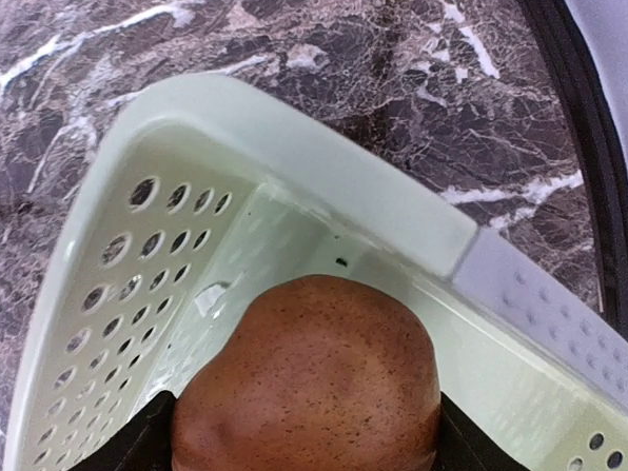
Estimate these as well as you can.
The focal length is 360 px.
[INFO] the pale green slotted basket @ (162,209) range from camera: 84mm
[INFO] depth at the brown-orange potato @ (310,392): 68mm
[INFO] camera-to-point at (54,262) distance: 61mm
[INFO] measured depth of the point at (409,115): 133mm
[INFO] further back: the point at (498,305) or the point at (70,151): the point at (70,151)
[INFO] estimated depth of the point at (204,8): 136mm
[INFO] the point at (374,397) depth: 69mm
